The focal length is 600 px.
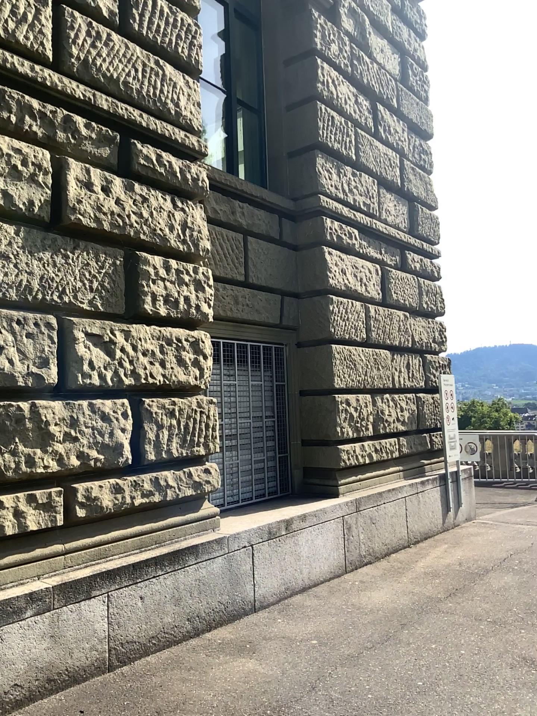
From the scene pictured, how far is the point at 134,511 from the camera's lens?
3875mm

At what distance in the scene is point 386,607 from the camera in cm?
454

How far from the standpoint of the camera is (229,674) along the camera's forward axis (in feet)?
11.1

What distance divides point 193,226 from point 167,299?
2.18ft

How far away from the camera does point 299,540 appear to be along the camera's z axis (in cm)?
495

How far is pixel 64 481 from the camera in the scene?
11.5ft

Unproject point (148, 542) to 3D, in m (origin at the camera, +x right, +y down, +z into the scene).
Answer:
(-0.79, 1.27, 3.94)

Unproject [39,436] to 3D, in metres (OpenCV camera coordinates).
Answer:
(-1.31, 0.49, 3.41)

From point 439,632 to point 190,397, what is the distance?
2.34m

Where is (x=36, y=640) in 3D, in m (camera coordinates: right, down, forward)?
(-1.20, 1.51, 3.11)

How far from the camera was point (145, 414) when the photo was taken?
4.02 m

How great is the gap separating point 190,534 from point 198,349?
1.33 metres

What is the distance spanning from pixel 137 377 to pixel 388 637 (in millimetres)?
2395

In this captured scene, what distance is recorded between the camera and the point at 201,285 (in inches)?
179

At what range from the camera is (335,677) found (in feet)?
11.0

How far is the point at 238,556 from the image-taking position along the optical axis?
14.4 ft

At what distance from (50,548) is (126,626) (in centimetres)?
67
